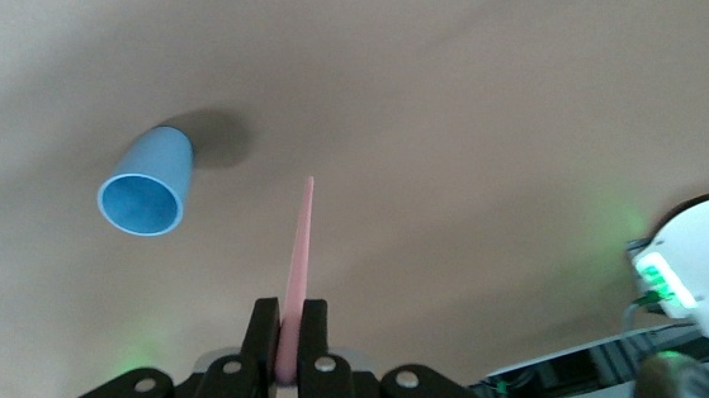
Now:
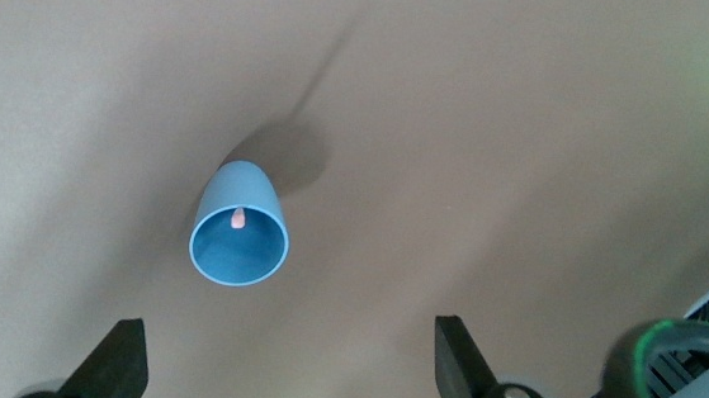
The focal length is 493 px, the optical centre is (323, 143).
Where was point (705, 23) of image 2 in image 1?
[592, 174]
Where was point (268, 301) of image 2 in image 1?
[159, 240]
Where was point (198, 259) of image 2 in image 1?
[105, 200]
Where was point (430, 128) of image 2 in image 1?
[341, 164]
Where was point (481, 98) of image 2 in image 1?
[392, 158]
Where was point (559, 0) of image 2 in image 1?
[484, 111]
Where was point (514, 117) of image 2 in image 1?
[413, 182]
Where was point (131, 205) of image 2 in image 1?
[71, 126]
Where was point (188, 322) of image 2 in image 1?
[87, 231]
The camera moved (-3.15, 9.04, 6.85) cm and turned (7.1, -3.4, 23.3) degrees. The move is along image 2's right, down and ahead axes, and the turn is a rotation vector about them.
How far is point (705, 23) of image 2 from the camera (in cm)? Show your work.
Same point in image 1: (592, 174)
Lens distortion: small
Without the rotation = (592, 174) rotated by (-7.1, 3.4, -23.3) degrees = (633, 117)
Disparity in y = 117 - 23 = 94 px
Pixels from centre = 117 - 143 = -26 px
Depth = (focal length * move down - pixels from centre * move ahead) / disparity = (493 * 9.04 - (-26) * 6.85) / 94 = (4456.72 - (-178.1)) / 94 = 4634.82 / 94 = 49.3 cm
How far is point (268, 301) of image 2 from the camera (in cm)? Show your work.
Same point in image 1: (159, 240)
Lens distortion: small
Without the rotation = (159, 240) rotated by (-7.1, 3.4, -23.3) degrees = (249, 355)
Disparity in y = 355 - 301 = 54 px
Pixels from centre = 355 - 143 = 212 px
Depth = (focal length * move down - pixels from centre * move ahead) / disparity = (493 * 9.04 - 212 * 6.85) / 54 = (4456.72 - 1452.2) / 54 = 3004.52 / 54 = 55.6 cm
